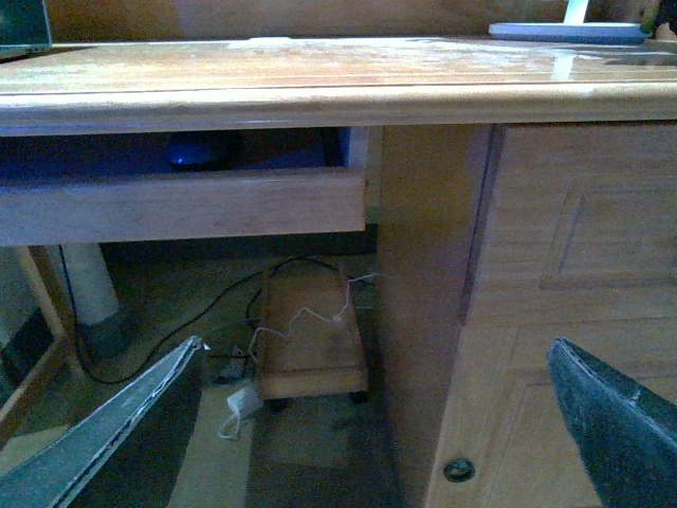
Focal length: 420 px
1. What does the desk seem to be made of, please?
It seems to be made of wood.
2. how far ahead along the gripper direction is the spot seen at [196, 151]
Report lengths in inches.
9.4 inches
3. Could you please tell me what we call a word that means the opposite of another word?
A word that means the opposite of another is called an antonym.
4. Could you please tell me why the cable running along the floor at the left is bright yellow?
The cable along the floor at the left is actually black or very dark, not bright yellow.
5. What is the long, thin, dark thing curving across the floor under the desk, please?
A cable.
